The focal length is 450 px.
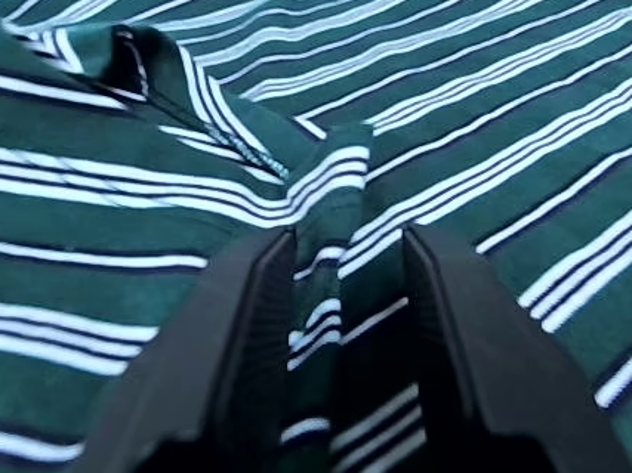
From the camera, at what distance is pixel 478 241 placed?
12.5 cm

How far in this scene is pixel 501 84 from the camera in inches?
6.45

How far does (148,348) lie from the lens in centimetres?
6.4

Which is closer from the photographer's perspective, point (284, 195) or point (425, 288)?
point (425, 288)

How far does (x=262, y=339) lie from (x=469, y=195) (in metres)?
0.09

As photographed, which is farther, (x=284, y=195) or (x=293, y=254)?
(x=284, y=195)

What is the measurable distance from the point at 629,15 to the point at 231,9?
0.17 m

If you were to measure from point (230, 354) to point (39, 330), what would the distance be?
0.07 metres

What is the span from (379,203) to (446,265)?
52 mm

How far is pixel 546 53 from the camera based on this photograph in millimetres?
174

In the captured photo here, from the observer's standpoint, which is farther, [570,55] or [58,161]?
[570,55]

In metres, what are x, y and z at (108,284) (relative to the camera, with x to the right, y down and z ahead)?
(-0.051, 0.012, 0.110)

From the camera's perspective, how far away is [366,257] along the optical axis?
0.378 feet

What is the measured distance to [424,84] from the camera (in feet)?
0.54

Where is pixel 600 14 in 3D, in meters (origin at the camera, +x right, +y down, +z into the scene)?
(0.124, -0.098, 0.194)

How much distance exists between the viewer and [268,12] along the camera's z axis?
187mm

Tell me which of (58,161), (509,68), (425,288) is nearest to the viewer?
(425,288)

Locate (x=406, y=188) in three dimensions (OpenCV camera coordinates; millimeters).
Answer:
(27, -14, 132)

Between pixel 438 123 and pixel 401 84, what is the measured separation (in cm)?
2.3

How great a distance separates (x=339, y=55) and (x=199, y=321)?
137mm

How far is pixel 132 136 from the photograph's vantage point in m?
0.13

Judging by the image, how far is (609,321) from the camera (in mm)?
114

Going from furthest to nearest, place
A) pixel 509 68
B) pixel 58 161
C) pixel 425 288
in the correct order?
pixel 509 68
pixel 58 161
pixel 425 288
